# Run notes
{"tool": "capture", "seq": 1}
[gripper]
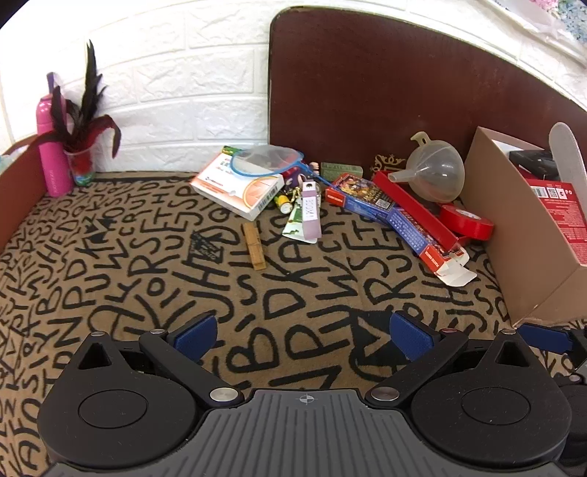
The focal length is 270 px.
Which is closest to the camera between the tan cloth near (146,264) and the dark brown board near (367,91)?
tan cloth
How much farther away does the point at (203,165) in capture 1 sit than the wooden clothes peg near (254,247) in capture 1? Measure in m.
0.143
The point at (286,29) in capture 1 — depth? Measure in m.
0.264
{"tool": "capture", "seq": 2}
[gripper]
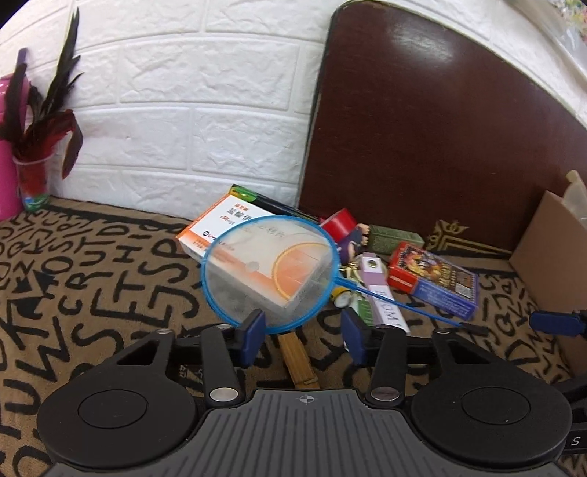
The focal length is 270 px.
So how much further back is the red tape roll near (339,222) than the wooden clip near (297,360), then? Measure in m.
0.086
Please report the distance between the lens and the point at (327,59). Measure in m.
0.202
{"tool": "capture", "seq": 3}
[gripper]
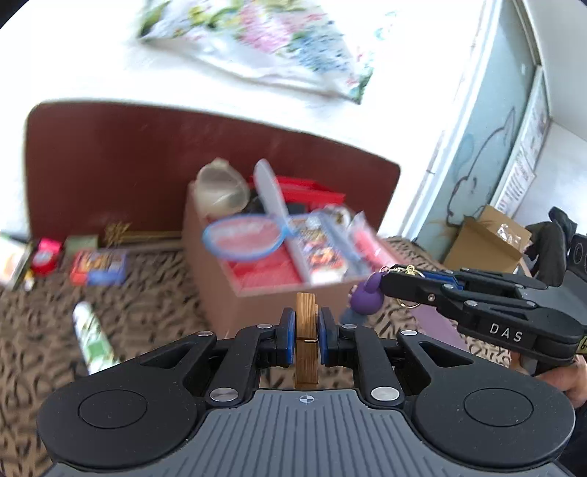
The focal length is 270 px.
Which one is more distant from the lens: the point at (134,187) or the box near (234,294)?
point at (134,187)
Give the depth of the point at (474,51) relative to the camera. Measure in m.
0.651
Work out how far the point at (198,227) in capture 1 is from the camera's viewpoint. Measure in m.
0.309
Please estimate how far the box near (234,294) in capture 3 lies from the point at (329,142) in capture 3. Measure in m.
0.415
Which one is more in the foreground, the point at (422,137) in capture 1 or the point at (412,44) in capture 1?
point at (412,44) in capture 1
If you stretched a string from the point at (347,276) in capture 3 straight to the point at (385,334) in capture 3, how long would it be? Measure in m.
0.163
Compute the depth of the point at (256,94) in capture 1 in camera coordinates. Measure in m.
0.341
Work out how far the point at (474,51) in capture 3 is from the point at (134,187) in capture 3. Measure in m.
1.119
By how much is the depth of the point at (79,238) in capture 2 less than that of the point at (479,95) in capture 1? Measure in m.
0.088
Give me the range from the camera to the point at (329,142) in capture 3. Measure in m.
0.553
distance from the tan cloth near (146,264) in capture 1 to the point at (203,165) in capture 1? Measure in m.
0.223
